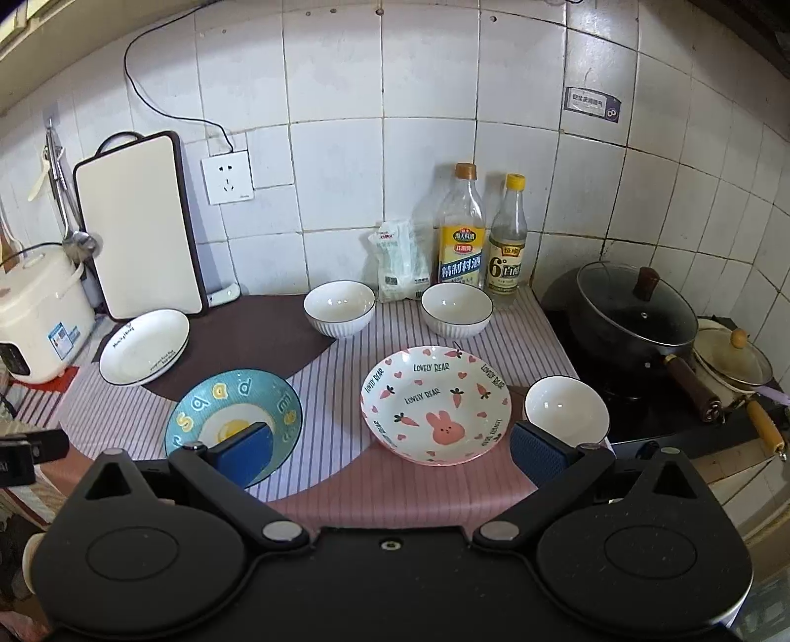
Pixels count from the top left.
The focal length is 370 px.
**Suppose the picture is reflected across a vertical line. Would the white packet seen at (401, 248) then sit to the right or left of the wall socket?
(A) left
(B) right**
A

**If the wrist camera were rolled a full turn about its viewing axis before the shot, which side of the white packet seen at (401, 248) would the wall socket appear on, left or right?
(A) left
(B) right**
A

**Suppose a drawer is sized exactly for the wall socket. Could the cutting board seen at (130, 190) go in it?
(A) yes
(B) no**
B

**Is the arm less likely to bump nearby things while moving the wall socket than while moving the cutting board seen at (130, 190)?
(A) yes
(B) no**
A

